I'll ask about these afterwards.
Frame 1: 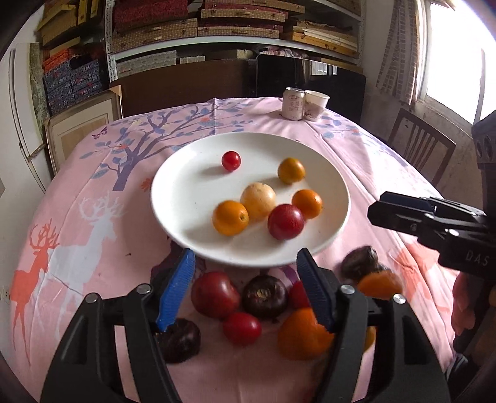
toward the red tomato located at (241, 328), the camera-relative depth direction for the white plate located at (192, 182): closer
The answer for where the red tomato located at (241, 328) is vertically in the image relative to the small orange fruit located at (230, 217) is down.
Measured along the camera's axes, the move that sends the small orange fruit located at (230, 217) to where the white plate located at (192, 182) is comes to 2 inches to the left, 2 inches up and 3 inches forward.
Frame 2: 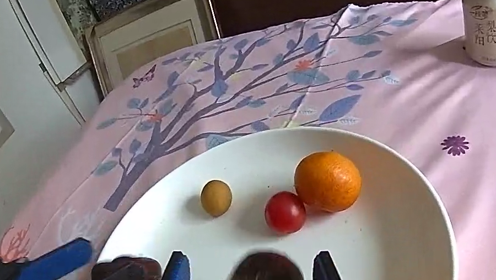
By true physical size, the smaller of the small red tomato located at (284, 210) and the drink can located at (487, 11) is the small red tomato.
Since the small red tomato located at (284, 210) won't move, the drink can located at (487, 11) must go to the left in the image to meet it.
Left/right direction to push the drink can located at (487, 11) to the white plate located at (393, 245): left.
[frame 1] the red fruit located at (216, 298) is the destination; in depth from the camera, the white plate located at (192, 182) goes closer
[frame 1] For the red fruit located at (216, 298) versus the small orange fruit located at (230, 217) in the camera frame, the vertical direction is down.
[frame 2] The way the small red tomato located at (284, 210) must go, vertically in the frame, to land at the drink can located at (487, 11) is up.
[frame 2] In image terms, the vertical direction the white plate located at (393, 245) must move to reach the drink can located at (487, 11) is up.
